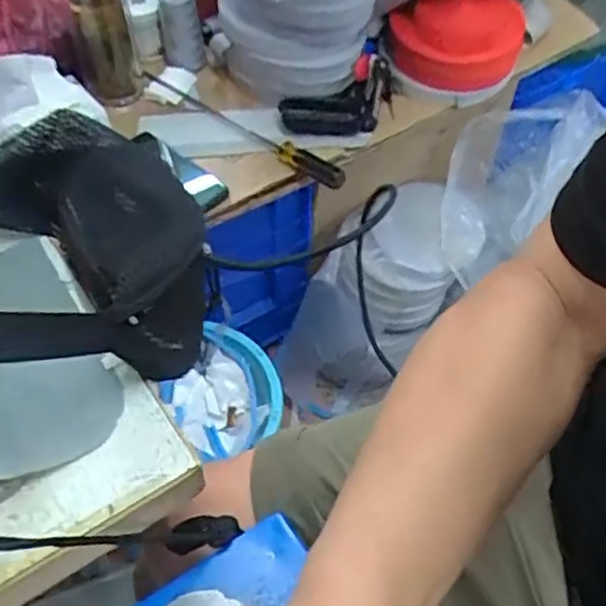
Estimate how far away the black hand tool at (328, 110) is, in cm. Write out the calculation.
Edges: (284, 127), (390, 70)
True size parallel to the image plane ~ 16.9 cm
Size in pixels = sqrt((390 - 284)**2 + (127 - 70)**2) = 120 px
Focal length ~ 690 px
Depth = focal length * true size / size in pixels = 690 * 16.9 / 120 = 97.2 cm
